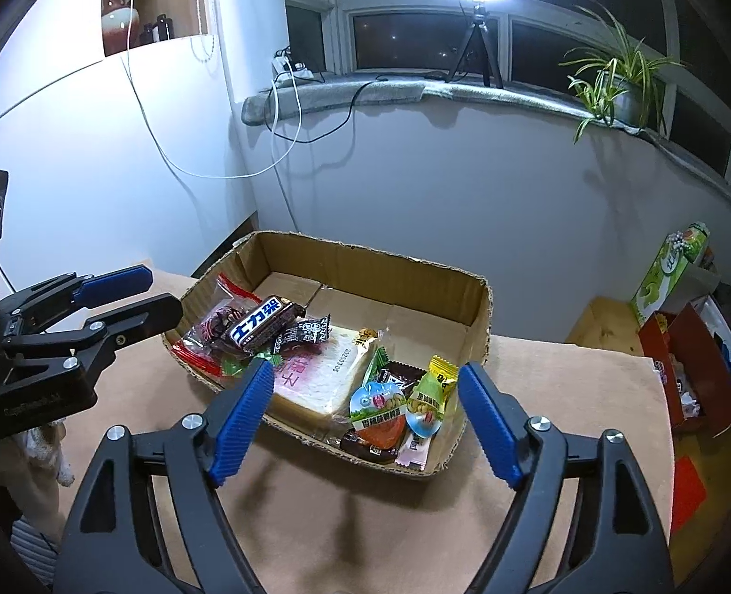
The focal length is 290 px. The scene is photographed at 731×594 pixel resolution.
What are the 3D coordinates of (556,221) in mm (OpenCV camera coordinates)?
(423, -164, 522)

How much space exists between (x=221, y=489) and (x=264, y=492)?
0.127ft

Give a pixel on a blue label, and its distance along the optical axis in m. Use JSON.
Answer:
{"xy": [261, 320], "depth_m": 0.219}

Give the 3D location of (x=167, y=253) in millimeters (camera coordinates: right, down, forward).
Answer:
(-417, -89, 504)

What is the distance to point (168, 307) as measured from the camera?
12.2 cm

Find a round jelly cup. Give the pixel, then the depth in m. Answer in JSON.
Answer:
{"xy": [378, 404], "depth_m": 0.183}

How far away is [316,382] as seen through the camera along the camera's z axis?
0.659 ft

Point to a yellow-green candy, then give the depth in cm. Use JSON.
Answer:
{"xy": [435, 388], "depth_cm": 20.8}

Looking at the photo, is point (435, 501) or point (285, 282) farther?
point (285, 282)

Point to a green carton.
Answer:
[667, 273]

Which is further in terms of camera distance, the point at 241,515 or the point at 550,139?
the point at 550,139

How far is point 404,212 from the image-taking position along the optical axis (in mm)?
641

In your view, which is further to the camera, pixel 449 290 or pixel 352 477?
pixel 449 290

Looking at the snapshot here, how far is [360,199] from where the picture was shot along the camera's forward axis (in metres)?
0.652

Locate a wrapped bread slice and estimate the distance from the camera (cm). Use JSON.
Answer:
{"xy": [322, 379], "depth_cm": 20.3}

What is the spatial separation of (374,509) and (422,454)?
0.056 meters

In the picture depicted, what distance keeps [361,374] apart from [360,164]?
0.516m

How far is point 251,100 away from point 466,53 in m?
0.497

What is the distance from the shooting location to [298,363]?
21.0 centimetres

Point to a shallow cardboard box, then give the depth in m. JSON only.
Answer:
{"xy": [376, 263], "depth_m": 0.275}

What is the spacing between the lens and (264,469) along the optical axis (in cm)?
19.2

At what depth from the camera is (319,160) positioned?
2.000 ft

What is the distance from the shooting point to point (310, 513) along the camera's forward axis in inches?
6.58
